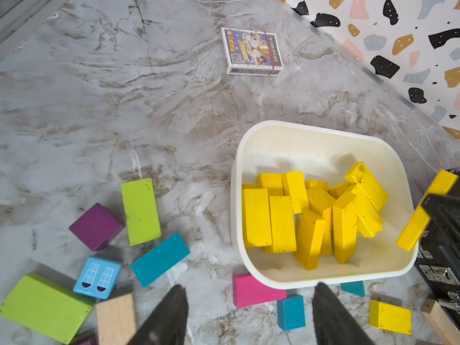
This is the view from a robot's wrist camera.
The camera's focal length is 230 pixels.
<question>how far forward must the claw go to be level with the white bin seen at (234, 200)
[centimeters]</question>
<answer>The white bin seen at (234, 200) is 11.8 centimeters ahead.</answer>
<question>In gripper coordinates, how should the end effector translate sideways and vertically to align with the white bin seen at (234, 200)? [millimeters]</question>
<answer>In the gripper frame, pointing the fingers straight at the white bin seen at (234, 200) calls for a shift of 15 millimeters left and 38 millimeters down.</answer>
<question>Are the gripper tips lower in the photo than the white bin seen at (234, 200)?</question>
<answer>Yes.</answer>
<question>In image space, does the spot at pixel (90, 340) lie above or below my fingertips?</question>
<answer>In the picture, the spot at pixel (90, 340) is below the fingertips.</answer>
